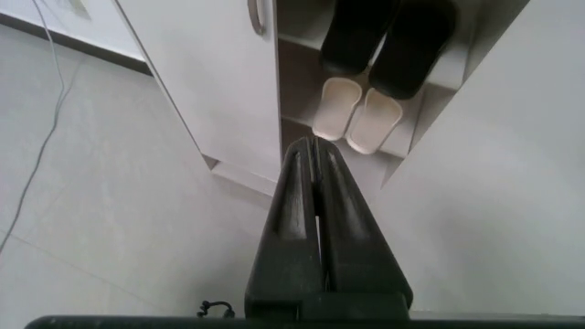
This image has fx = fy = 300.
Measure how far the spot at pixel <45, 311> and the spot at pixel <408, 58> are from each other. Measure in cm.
112.8 centimeters.

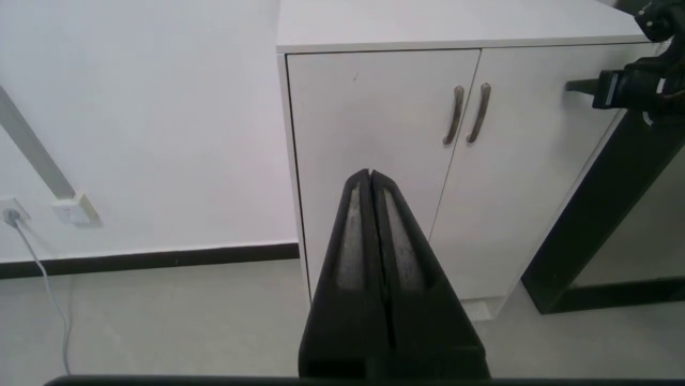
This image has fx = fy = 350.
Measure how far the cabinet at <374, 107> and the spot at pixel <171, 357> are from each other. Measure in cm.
81.7 centimeters.

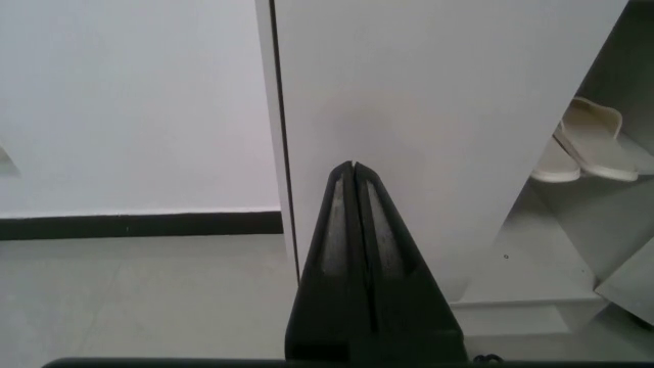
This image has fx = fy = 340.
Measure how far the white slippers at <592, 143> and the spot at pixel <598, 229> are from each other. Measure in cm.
17.5 centimeters.

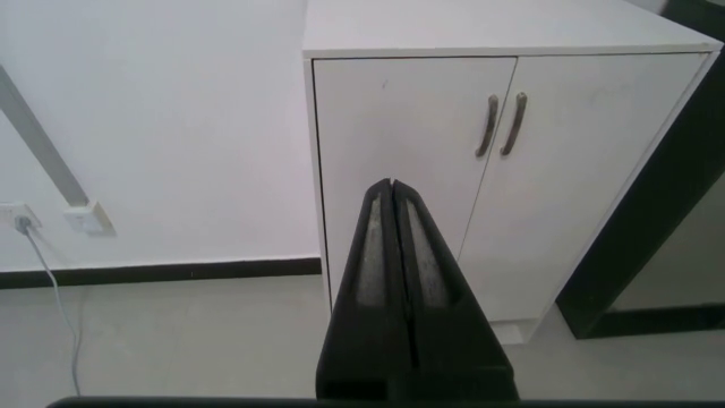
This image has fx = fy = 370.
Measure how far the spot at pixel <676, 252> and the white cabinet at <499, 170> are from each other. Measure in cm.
47.7 centimeters.

